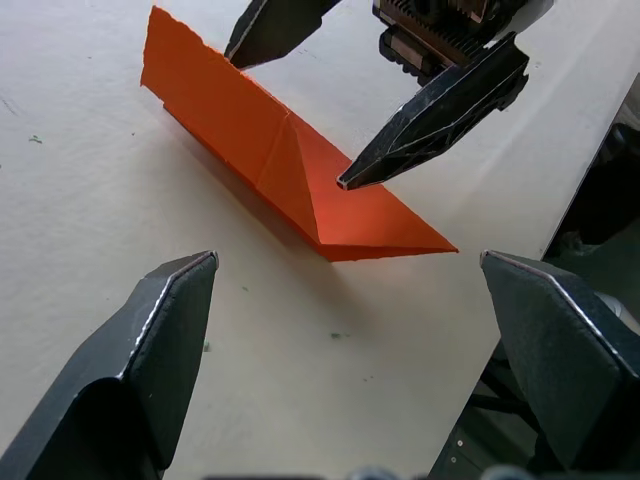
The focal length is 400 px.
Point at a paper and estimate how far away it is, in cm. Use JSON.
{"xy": [283, 159], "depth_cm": 14.9}
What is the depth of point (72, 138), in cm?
16.7
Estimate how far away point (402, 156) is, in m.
0.127
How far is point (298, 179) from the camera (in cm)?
14.8
